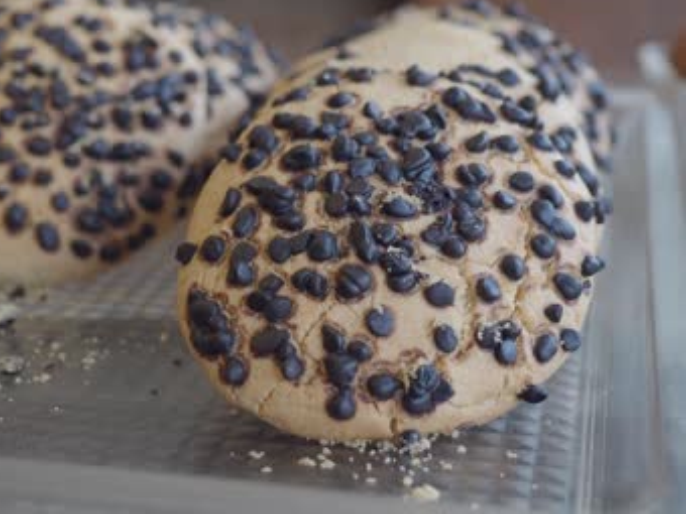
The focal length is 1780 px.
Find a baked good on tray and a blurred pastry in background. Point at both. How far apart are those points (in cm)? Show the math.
Baked good on tray: pixel (392, 248), depth ~ 38.4 cm
Blurred pastry in background: pixel (61, 132), depth ~ 46.1 cm
Difference across the image ~ 8.4 cm
Depth difference = 46.1 - 38.4 = 7.7 cm
Straight-line distance = sqrt(difference across the image**2 + depth difference**2) = sqrt(8.4**2 + 7.7**2) = 11.4 cm
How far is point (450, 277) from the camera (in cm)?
38.4
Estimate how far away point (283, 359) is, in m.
0.38
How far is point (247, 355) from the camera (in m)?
0.39
